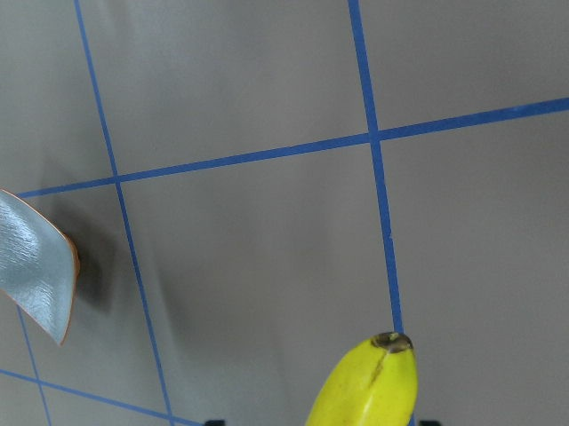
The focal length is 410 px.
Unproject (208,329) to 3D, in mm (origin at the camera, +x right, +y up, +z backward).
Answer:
(-109, -169, -586)

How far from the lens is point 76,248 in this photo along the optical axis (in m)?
0.701

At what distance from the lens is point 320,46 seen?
16.49 inches

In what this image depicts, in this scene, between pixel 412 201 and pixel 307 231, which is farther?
pixel 307 231

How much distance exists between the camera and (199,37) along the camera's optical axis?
0.489 meters

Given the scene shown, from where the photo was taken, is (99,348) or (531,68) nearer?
(531,68)

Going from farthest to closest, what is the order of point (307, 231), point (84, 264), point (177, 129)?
point (84, 264) > point (177, 129) > point (307, 231)

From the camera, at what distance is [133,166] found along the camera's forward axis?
59.3 centimetres

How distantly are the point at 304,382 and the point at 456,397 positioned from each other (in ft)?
0.597

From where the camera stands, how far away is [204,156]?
52.5 centimetres

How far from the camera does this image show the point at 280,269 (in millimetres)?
502

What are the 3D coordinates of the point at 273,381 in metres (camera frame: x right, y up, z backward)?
(-0.015, -0.226, -0.546)

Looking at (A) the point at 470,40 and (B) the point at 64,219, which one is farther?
(B) the point at 64,219

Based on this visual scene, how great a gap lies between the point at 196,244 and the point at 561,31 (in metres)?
0.456

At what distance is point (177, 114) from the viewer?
53.2 cm

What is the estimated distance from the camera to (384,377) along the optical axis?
0.168 metres

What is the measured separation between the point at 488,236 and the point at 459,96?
0.131m

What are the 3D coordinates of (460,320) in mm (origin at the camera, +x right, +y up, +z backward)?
(175, -109, -406)

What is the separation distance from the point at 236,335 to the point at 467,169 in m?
0.365

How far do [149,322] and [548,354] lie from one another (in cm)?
53.3

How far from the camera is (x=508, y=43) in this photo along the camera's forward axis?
0.340 m

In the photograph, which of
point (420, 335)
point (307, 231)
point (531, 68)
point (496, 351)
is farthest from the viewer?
point (307, 231)

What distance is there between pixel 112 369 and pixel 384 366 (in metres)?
0.694
